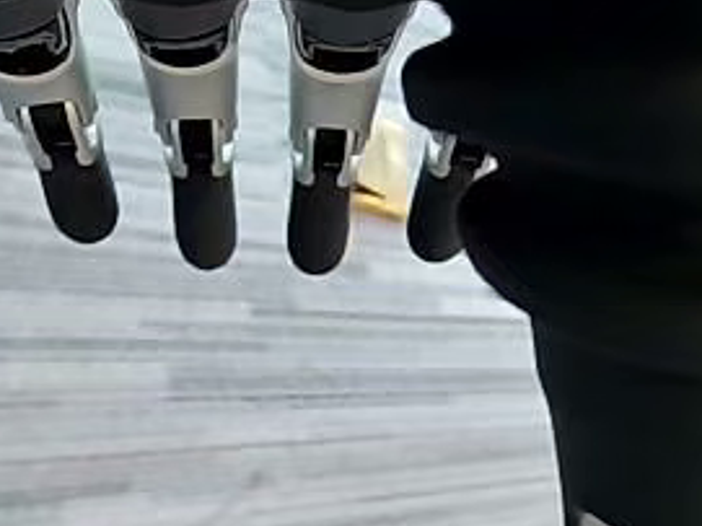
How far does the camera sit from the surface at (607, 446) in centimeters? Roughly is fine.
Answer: Approximately 7 centimetres
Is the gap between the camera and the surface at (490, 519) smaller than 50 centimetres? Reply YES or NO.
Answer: NO
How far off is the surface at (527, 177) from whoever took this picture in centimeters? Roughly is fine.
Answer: Approximately 7 centimetres
